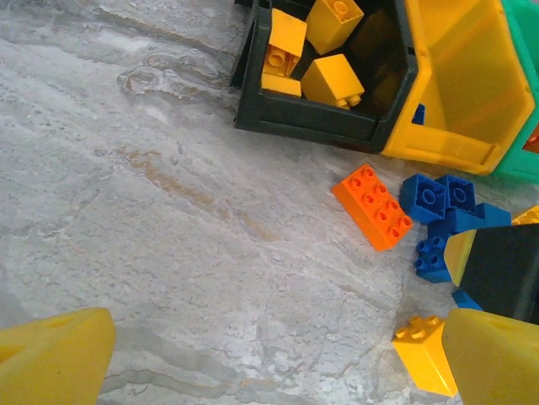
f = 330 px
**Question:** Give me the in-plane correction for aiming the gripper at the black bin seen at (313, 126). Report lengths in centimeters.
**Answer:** 2.6 to the right; 1.7 up

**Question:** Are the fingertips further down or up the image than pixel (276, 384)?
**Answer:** Up.

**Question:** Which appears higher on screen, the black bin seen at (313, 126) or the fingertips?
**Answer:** The black bin seen at (313, 126).

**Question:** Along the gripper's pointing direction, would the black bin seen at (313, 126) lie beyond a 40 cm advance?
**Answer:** No.

